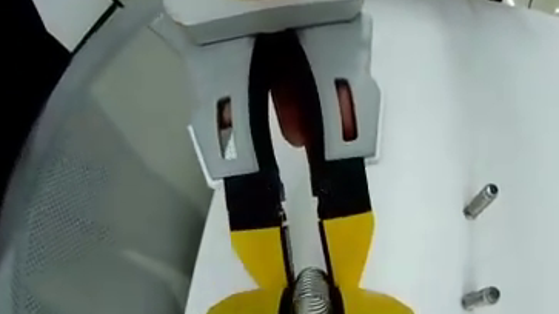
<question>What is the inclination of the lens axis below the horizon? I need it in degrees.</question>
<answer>58 deg</answer>
